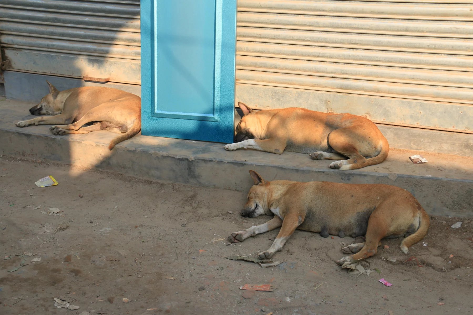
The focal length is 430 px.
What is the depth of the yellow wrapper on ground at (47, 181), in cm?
585.9
